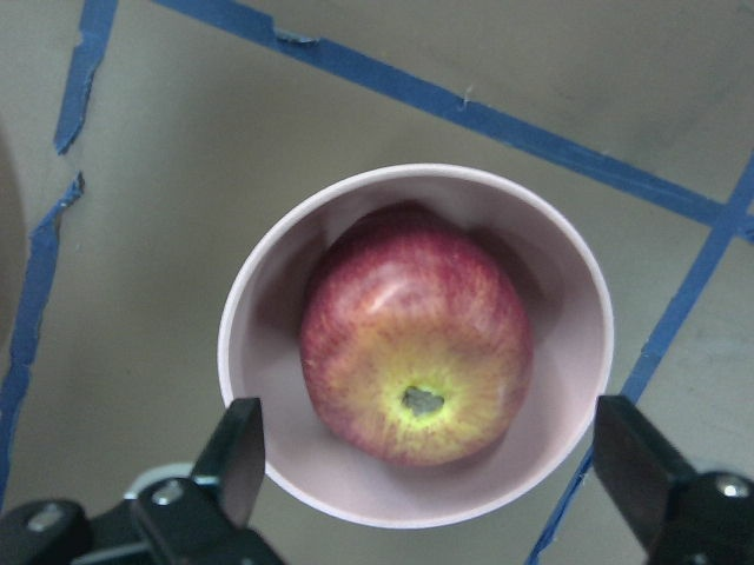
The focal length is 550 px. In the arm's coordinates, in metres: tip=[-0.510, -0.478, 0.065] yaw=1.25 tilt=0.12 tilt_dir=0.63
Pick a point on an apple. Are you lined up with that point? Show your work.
Apple: at (415, 336)
Spot straight below the gripper: (426, 414)
Error right in the image ≈ -0.003 m
Error up in the image ≈ 0.026 m
Image right, in the arm's axes = (cos(yaw), sin(yaw)) = (cos(1.25), sin(1.25)) = (0.315, 0.949)
Image up, in the arm's axes = (-sin(yaw), cos(yaw)) = (-0.949, 0.315)
Move = error right · image right + error up · image up = -0.003 · (0.315, 0.949) + 0.026 · (-0.949, 0.315) = (-0.026, 0.005) m
Target = tip + move = (-0.510, -0.478) + (-0.026, 0.005) = (-0.536, -0.473) m
Distance to move = √((-0.026)² + 0.005²) = 0.026 m
Lined up (within 0.02 m)? 0.026 ≥ 0.02, so no
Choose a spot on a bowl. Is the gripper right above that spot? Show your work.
Bowl: at (550, 265)
Spot straight below the gripper: (426, 414)
Error right in the image ≈ 0.047 m
Error up in the image ≈ 0.034 m
Image right, in the arm's axes = (cos(yaw), sin(yaw)) = (cos(1.25), sin(1.25)) = (0.315, 0.949)
Image up, in the arm's axes = (-sin(yaw), cos(yaw)) = (-0.949, 0.315)
Move = error right · image right + error up · image up = 0.047 · (0.315, 0.949) + 0.034 · (-0.949, 0.315) = (-0.017, 0.055) m
Target = tip + move = (-0.510, -0.478) + (-0.017, 0.055) = (-0.527, -0.423) m
Distance to move = √((-0.017)² + 0.055²) = 0.058 m
Lined up (within 0.02 m)? 0.058 ≥ 0.02, so no
